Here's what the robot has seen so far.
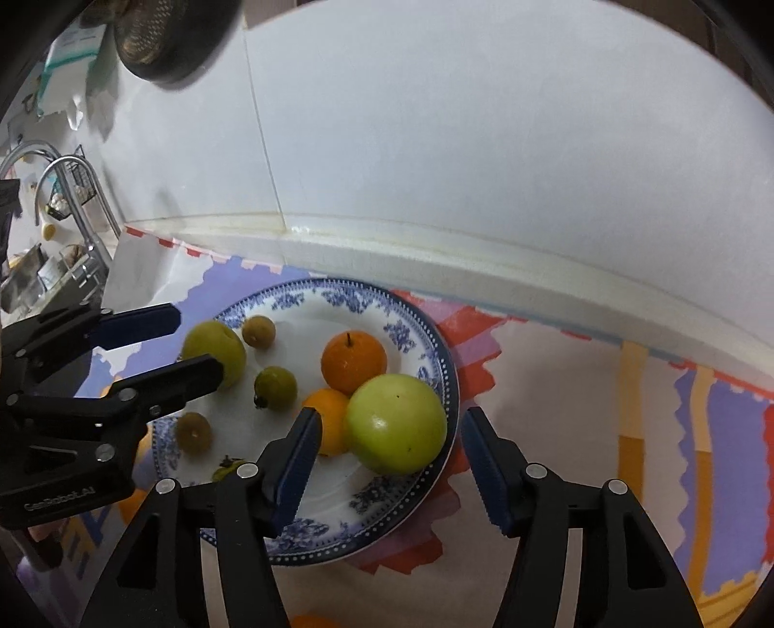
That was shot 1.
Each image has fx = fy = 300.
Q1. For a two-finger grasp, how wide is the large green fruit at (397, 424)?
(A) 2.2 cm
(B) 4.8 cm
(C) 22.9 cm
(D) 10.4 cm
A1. (B)

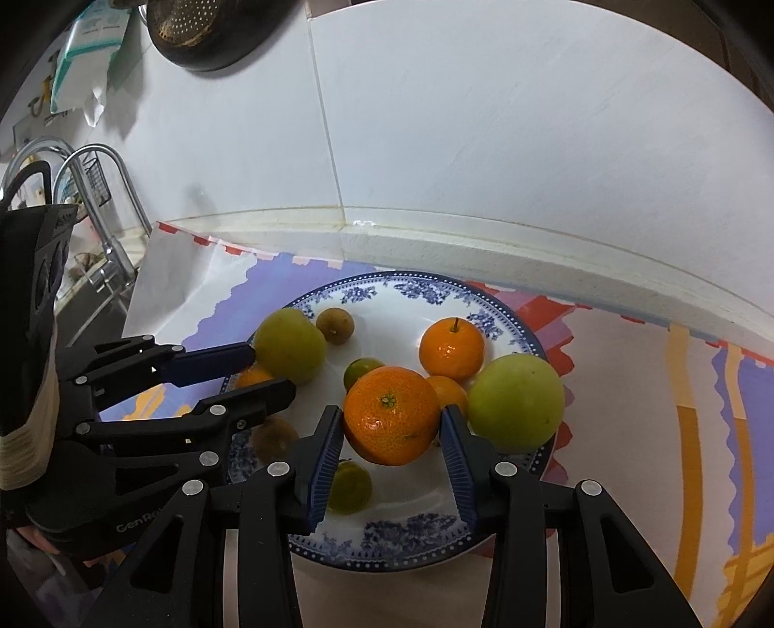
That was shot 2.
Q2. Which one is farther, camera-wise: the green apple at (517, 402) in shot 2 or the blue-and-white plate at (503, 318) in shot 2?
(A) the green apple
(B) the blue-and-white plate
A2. (B)

